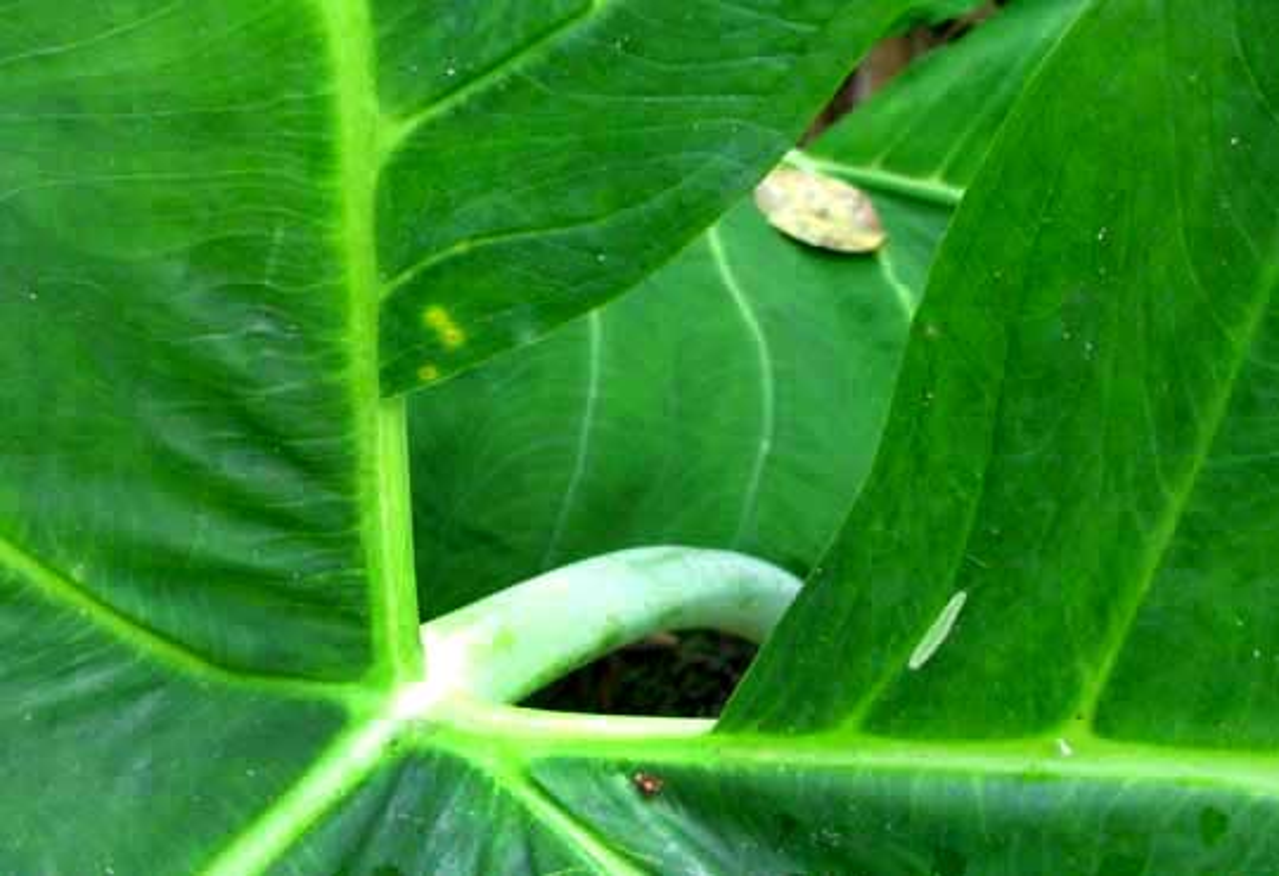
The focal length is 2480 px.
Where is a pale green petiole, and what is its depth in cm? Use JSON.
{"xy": [598, 614], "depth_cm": 62.4}
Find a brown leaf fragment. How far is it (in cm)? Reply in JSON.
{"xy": [820, 211], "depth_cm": 83.6}
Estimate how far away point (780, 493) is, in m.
0.793
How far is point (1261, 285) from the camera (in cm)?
53.2
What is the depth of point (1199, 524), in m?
0.547
